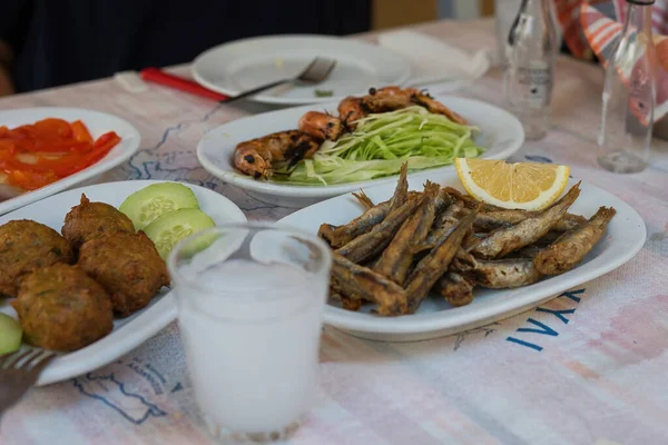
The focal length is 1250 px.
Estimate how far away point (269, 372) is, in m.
0.622
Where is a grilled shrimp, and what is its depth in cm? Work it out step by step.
Position in the image: (406, 100)
Edge pixels: (364, 96), (465, 120)
Apparent size = √((465 - 364)² + (120 - 96)²) = 104 px
Physical size ≈ 8.2 cm
Distance = focal length · physical size / apparent size = 1250 · 8.2 / 104 = 98.6 cm
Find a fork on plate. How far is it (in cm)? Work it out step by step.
Position in the image: (304, 77)
Edge pixels: (220, 102), (335, 63)
Apparent size = √((335 - 220)² + (102 - 63)²) = 121 px
Physical size ≈ 11.2 cm
Distance = focal length · physical size / apparent size = 1250 · 11.2 / 121 = 115.7 cm
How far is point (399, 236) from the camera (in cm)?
73.6
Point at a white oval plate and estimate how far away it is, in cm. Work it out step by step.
Position in the image: (484, 298)
Edge pixels: (327, 305), (641, 245)
Apparent size = √((641 - 327)² + (305 - 245)²) = 320 px
Physical size ≈ 18.4 cm
Distance = focal length · physical size / apparent size = 1250 · 18.4 / 320 = 71.9 cm
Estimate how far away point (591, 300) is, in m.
0.759
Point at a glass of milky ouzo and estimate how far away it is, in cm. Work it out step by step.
Position in the image: (251, 326)
Edge pixels: (248, 224), (255, 439)
Apparent size = √((255 - 248)² + (439 - 224)²) = 215 px
Physical size ≈ 10.8 cm
Distance = focal length · physical size / apparent size = 1250 · 10.8 / 215 = 62.8 cm
